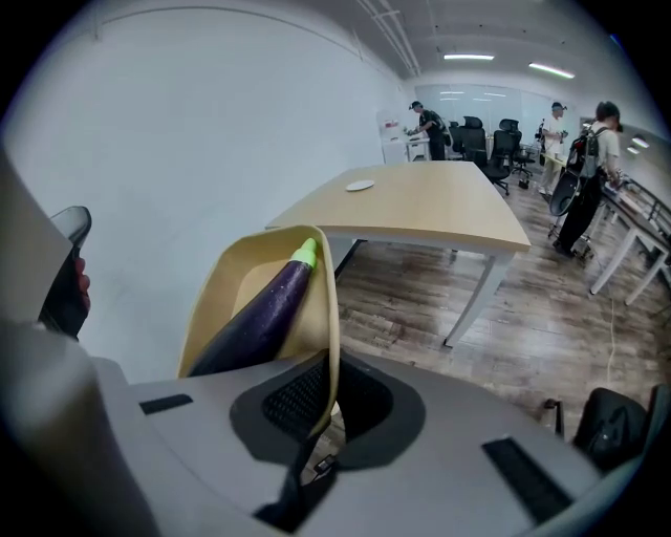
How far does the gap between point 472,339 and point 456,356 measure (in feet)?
0.478

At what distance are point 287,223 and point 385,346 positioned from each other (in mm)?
839

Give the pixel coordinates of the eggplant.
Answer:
(257, 320)

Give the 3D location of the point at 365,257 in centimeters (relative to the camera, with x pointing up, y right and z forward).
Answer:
(11.5, 27.4, 145.6)

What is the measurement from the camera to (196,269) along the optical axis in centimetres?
52.9

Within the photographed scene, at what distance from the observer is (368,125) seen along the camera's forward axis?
1.399 m

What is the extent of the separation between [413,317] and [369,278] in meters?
0.463

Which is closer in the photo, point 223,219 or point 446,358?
point 223,219

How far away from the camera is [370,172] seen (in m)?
0.953

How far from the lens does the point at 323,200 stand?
2.459 ft

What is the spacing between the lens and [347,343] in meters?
0.925

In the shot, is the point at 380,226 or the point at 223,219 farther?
the point at 223,219

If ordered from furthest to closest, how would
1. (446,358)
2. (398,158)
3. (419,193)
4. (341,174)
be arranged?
(398,158) > (341,174) > (446,358) > (419,193)

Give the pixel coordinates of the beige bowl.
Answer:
[222, 286]

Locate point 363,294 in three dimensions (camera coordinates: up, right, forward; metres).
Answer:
(-0.182, 0.204, 1.162)

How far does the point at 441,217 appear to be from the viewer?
0.382 m

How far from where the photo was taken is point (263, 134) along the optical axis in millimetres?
615

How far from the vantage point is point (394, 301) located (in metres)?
1.039

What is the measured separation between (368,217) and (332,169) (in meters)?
0.869
